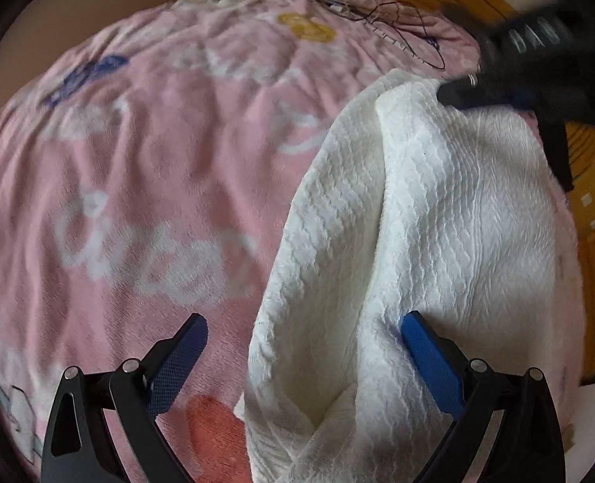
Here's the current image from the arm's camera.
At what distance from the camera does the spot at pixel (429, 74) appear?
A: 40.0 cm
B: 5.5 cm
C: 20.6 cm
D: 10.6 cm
A
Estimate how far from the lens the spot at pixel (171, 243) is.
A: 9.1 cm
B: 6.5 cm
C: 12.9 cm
C
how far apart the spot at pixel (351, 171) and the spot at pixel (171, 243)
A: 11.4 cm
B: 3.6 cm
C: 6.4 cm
A
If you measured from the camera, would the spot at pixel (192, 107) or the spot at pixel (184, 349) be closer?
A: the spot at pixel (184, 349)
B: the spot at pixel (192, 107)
A
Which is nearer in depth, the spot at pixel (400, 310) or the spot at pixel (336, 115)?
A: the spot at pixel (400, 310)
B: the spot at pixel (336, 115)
A
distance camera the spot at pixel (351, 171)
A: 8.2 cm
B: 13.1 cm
B
